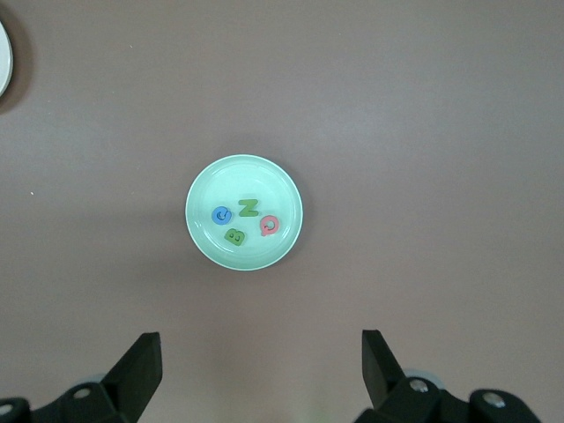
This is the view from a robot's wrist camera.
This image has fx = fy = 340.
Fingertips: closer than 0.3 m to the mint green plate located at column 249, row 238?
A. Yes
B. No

B

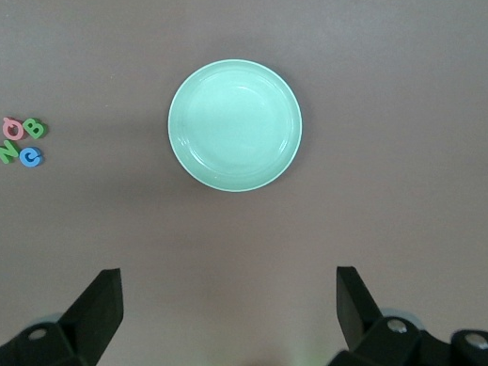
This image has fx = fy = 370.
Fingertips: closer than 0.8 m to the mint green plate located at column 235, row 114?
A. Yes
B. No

A

